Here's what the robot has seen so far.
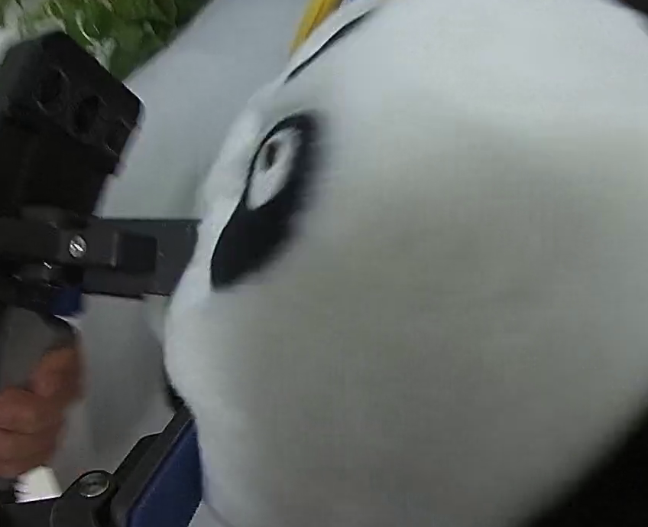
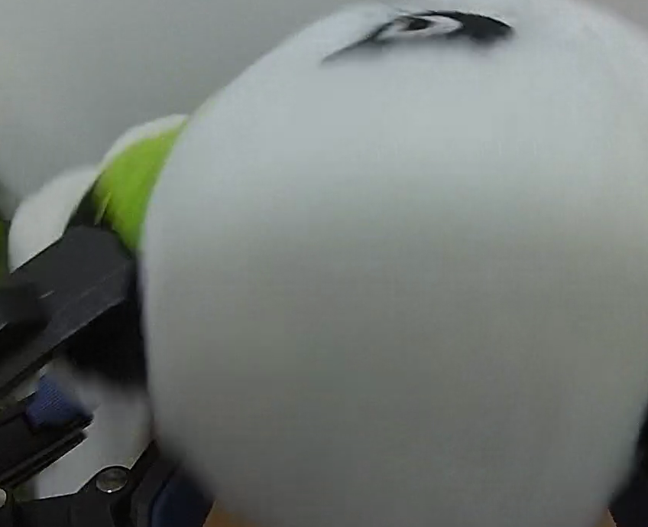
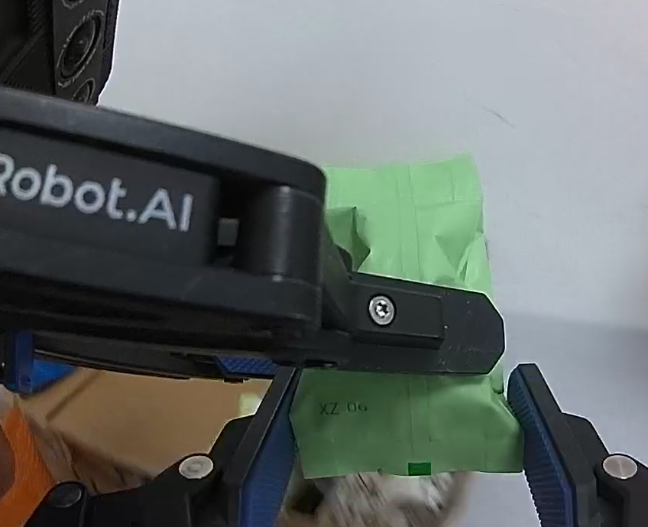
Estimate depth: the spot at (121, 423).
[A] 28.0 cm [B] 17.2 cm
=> [A]
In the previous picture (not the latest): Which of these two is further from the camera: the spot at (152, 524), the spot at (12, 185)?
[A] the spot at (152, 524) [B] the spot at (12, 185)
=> [B]
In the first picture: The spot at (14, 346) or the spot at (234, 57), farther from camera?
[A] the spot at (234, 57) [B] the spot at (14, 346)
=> [A]
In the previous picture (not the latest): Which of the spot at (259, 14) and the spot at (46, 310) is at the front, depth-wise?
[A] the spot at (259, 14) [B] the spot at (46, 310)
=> [B]
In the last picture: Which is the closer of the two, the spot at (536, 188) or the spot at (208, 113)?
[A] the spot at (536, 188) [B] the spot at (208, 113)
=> [A]
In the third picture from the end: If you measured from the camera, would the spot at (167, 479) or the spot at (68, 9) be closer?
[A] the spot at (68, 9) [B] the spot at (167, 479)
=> [B]
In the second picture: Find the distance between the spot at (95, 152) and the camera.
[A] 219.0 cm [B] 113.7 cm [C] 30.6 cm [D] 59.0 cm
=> [C]
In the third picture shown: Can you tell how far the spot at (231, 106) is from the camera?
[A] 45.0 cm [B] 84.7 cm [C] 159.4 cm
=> [A]
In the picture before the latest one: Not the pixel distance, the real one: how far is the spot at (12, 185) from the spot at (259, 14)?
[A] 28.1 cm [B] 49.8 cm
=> [A]
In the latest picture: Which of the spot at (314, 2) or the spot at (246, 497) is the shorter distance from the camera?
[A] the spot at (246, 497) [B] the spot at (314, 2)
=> [A]
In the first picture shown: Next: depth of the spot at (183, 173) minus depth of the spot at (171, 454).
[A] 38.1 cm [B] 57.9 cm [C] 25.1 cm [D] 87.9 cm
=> [C]
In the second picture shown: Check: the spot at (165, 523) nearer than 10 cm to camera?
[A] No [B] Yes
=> [B]
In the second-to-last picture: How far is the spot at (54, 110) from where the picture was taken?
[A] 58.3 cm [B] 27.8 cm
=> [B]
